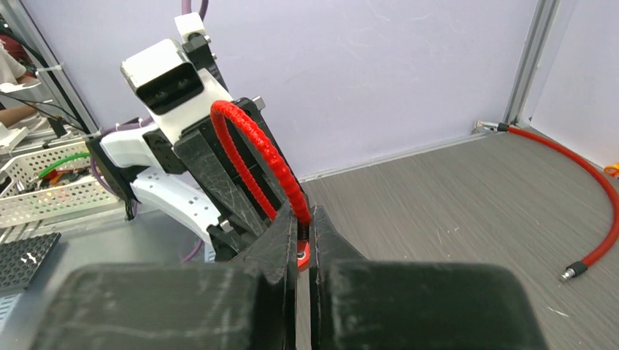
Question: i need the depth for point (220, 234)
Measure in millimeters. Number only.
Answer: 438

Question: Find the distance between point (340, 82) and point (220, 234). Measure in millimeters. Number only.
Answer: 448

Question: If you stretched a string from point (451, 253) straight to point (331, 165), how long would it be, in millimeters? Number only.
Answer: 394

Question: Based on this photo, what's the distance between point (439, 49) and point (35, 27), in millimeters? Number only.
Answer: 781

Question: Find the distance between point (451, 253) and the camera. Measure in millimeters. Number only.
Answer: 545

